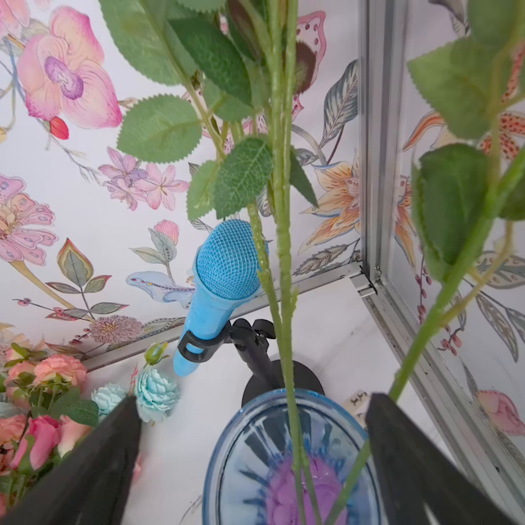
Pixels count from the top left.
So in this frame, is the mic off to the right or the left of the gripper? left
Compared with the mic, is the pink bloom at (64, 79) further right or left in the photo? left
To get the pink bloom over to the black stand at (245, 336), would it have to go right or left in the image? right
